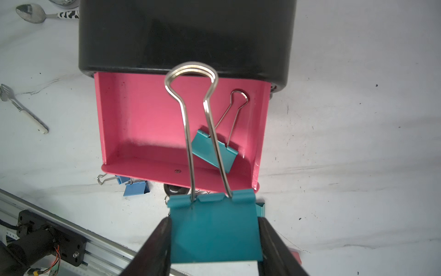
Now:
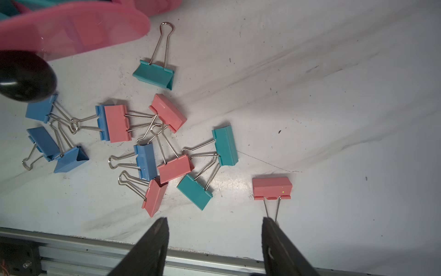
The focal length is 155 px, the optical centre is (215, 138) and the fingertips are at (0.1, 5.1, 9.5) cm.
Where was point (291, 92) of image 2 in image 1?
[314, 194]
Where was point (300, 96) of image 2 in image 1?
[321, 199]
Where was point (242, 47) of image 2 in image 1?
[286, 153]
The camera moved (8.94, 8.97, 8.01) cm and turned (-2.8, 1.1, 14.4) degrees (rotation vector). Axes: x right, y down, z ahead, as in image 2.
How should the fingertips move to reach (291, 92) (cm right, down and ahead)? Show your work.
Match in image 1: (314, 194)
Lens distortion: small, but non-square pixels can throw off triangulation
Depth by eye ≈ 20.4 cm
Right of the camera ≈ 10.1 cm
Down from the camera ≈ -5.6 cm
From the fingertips = (right, down, depth) − fingertips = (10.1, -5.6, 20.4) − (0.1, 5.1, 9.5) = (10.0, -10.7, 10.9) cm
Between the fingers? no
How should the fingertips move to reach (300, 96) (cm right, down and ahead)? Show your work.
Match in image 1: (321, 199)
Lens distortion: small, but non-square pixels can throw off triangulation
Depth by eye ≈ 20.3 cm
Right of the camera ≈ 11.3 cm
Down from the camera ≈ -5.1 cm
From the fingertips = (right, down, depth) − fingertips = (11.3, -5.1, 20.3) − (0.1, 5.1, 9.5) = (11.2, -10.2, 10.8) cm
Between the fingers? no
